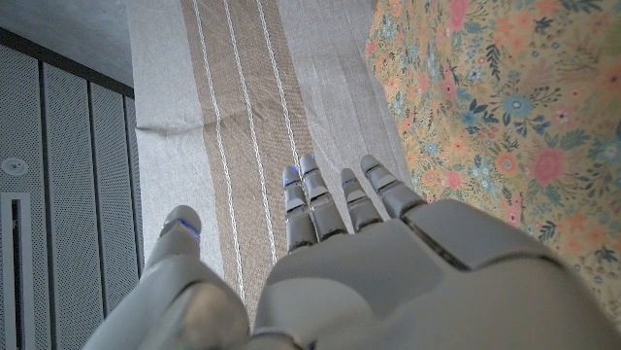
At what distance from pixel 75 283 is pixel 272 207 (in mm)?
1159

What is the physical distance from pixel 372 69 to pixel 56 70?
1651 mm

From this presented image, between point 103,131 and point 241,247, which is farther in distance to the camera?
point 103,131

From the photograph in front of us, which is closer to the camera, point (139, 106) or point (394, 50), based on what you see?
point (394, 50)

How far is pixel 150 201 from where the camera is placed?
0.704 m

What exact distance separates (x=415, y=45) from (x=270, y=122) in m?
0.428

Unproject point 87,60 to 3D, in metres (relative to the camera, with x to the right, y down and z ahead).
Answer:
(-1.244, -0.626, 1.233)

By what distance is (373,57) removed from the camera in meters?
0.395

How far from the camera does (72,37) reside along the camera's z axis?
3.569ft

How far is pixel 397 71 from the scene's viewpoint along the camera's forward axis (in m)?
0.342

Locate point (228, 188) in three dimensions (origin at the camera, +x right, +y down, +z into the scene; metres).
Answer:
(-0.230, 0.021, 0.642)

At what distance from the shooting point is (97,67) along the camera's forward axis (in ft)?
4.247

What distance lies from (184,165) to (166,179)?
0.263 feet

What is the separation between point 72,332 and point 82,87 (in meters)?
1.175

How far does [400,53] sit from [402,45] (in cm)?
1.3

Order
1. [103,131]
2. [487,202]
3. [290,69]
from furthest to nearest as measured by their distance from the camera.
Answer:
[103,131], [290,69], [487,202]

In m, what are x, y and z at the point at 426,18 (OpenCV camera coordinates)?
(0.124, -0.151, 0.221)

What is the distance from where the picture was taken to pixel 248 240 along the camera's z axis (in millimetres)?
612

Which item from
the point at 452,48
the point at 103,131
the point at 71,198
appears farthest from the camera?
the point at 103,131

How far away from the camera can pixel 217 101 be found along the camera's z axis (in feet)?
2.227

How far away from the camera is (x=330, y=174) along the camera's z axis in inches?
22.71

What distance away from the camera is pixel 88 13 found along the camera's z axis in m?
0.998

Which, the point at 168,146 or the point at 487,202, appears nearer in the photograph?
the point at 487,202
